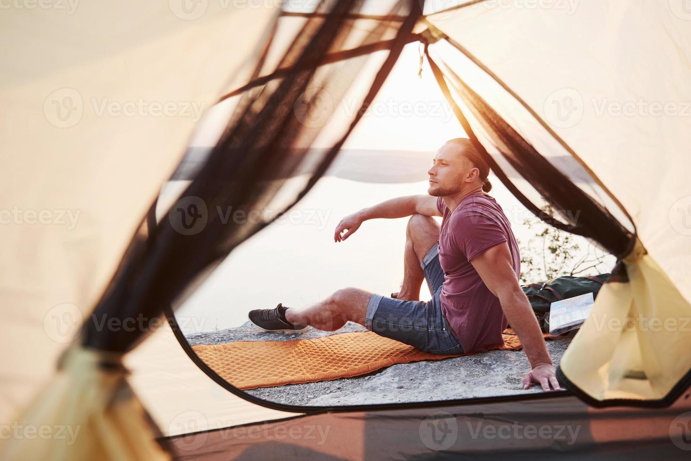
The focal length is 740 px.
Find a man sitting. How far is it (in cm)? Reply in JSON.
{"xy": [446, 269], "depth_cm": 324.9}
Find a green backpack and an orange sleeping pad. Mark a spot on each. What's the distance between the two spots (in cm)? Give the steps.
Green backpack: pixel (559, 293), depth ≈ 371.5 cm
Orange sleeping pad: pixel (313, 357), depth ≈ 335.7 cm
Difference across the image ≈ 123.9 cm
Depth difference = 371.5 − 335.7 = 35.8 cm
Distance = √(difference across the image² + depth difference²) = √(123.9² + 35.8²) = 129.0 cm
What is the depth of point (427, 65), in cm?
311.3
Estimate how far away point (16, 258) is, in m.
2.362
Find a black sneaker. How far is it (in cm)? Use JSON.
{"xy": [274, 320], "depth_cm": 363.9}
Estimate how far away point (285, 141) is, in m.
2.495
